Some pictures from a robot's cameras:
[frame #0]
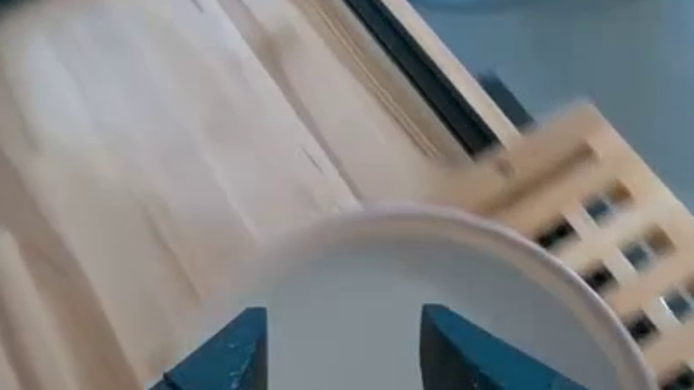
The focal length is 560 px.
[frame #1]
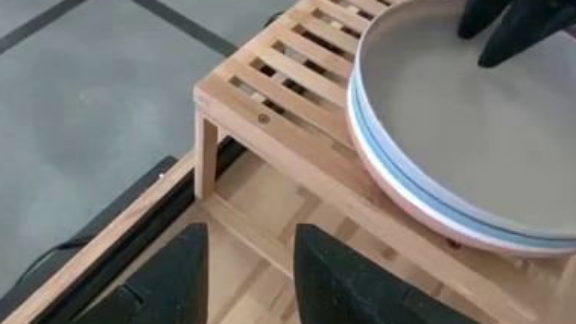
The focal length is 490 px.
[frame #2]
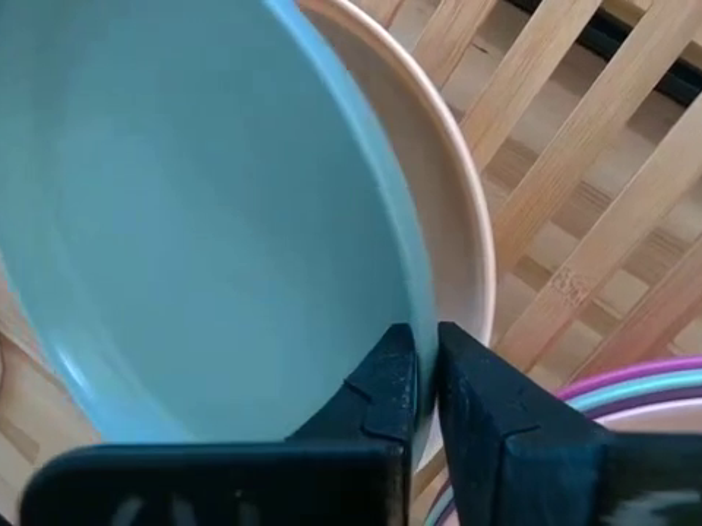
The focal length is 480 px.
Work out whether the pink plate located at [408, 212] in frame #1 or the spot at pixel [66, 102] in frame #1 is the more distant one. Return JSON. {"value": "spot at pixel [66, 102] in frame #1"}
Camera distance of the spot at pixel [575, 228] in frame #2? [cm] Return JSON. {"value_cm": 30.2}
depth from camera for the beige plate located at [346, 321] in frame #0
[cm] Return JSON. {"value_cm": 23.3}
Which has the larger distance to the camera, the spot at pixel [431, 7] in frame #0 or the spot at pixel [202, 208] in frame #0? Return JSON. {"value": "spot at pixel [431, 7] in frame #0"}
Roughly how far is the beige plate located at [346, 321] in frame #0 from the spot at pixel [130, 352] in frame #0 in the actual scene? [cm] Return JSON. {"value_cm": 26.6}
